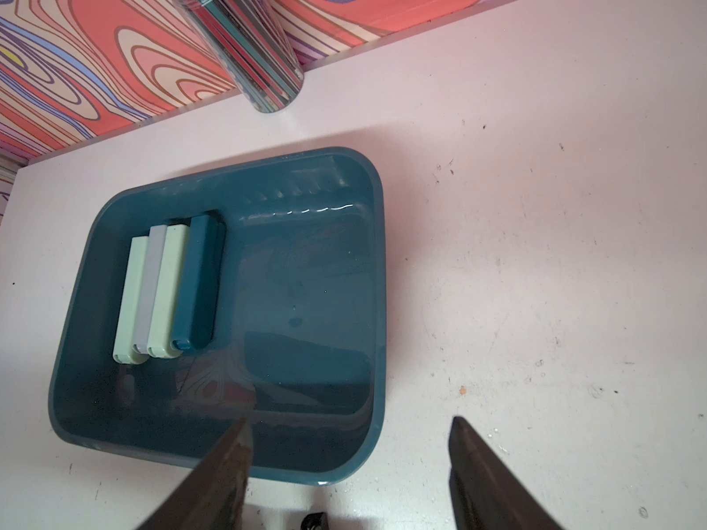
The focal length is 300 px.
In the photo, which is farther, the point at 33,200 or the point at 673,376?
the point at 33,200

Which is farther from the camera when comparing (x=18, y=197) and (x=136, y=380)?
(x=18, y=197)

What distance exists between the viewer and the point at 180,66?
1.433 feet

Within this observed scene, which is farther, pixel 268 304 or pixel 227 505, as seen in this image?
pixel 268 304

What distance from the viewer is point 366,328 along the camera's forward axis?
28.9cm

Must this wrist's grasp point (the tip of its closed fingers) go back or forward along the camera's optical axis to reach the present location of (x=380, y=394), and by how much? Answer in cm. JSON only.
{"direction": "forward", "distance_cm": 11.5}

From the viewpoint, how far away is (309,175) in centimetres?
29.5

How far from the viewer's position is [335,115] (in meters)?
0.37

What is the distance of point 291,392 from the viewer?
0.29m

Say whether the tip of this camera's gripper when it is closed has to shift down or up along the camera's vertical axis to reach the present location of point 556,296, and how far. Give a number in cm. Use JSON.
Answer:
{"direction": "up", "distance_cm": 2.6}

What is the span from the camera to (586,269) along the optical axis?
0.24 m

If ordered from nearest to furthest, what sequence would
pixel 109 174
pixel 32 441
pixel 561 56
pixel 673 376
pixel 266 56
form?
pixel 673 376 → pixel 561 56 → pixel 266 56 → pixel 32 441 → pixel 109 174

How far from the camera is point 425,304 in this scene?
27.7cm

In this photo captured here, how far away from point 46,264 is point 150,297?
0.29 m

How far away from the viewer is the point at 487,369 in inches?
9.77

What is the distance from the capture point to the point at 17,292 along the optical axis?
0.48 m

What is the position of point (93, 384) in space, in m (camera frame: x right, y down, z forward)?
(-0.301, 0.129, 0.344)

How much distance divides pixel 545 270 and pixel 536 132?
0.428 ft

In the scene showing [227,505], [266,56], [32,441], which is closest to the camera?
[227,505]

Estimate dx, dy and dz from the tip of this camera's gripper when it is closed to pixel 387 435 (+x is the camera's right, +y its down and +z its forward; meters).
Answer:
(0.029, 0.088, 0.164)

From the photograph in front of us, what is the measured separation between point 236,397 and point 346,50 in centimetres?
43.1

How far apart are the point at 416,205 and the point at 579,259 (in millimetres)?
148

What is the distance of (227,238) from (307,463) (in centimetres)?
25.9

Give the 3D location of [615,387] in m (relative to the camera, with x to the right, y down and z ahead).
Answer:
(0.195, 0.085, 0.220)

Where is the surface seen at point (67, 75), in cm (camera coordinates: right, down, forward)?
(-43.8, -27.1, 45.5)

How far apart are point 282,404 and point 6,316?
515 millimetres

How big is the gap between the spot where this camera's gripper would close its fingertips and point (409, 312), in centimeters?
19.2
